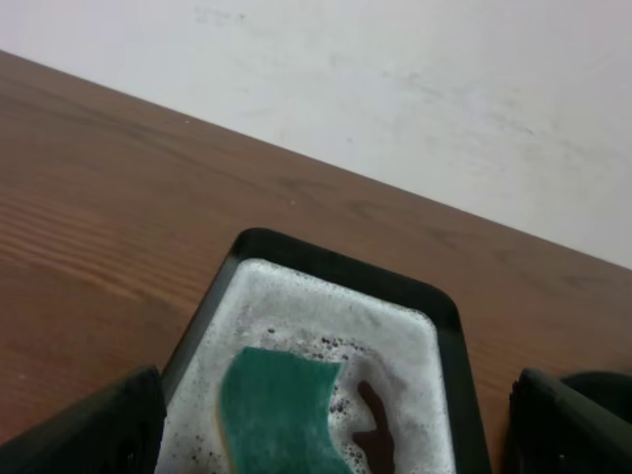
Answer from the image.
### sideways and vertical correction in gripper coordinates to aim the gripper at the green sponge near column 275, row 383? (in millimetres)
It's 39 millimetres to the left and 125 millimetres down in the gripper's frame.

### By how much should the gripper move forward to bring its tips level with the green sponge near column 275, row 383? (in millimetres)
Close to 127 millimetres.

